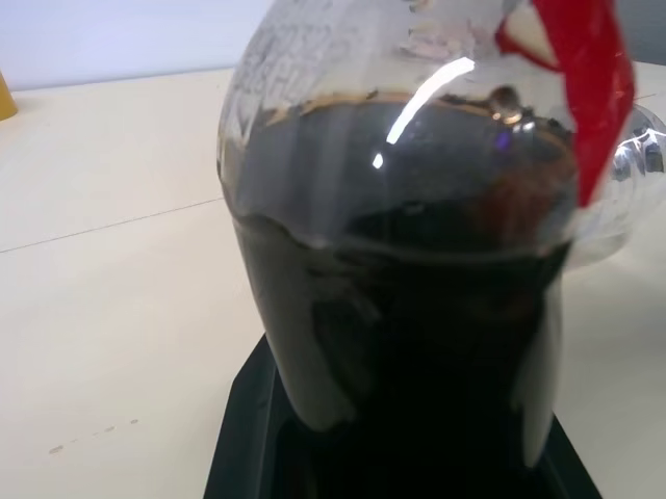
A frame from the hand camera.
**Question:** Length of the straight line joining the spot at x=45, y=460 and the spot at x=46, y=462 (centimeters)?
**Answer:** ~0.1 centimeters

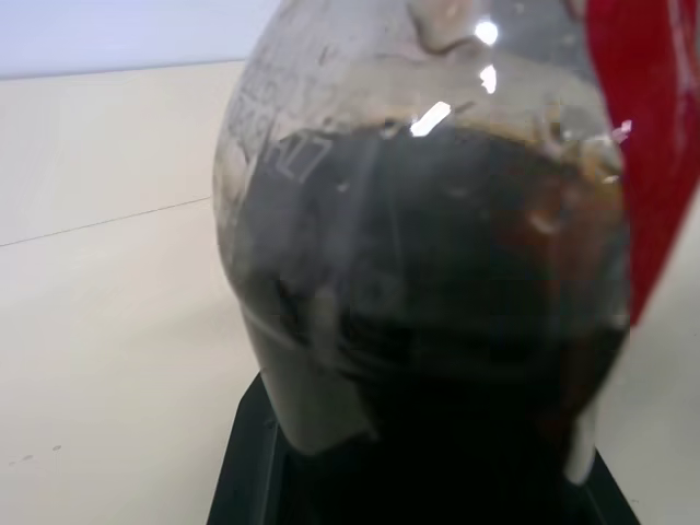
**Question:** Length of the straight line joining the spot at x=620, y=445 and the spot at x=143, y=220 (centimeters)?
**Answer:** ~23.9 centimeters

